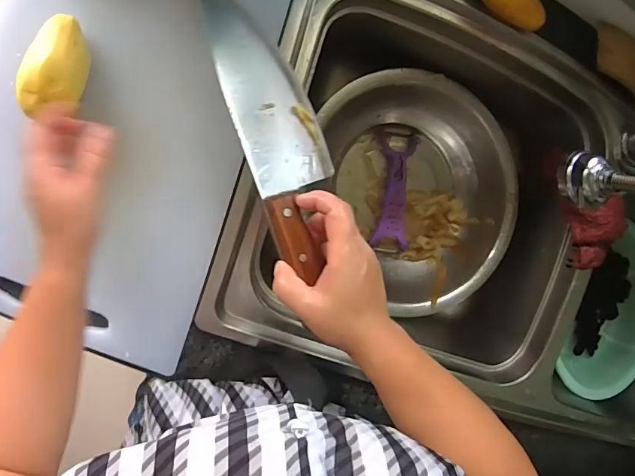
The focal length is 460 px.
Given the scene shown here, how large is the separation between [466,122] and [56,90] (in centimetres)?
53.7

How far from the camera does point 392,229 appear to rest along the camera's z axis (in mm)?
693

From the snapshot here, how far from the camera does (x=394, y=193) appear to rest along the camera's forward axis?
0.678 meters

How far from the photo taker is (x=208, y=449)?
23.4 centimetres

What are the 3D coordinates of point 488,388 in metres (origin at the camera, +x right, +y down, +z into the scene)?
(0.234, 0.187, 0.556)

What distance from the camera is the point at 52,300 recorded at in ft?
0.989

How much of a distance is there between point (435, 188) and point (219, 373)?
0.441 meters

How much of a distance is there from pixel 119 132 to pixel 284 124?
6.66 inches

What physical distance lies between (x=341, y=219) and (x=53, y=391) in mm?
258

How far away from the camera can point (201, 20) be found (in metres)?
0.408

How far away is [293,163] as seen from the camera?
40.4cm

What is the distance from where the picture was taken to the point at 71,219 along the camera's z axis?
12.13 inches

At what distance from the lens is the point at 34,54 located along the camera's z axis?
13.50 inches

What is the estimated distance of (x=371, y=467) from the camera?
0.259 metres

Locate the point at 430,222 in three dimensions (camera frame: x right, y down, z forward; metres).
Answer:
(0.180, -0.025, 0.713)

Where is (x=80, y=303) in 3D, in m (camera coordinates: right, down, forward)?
(-0.185, 0.052, 0.327)

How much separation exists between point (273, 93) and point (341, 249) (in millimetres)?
160

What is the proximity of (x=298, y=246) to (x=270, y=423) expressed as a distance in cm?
15.4
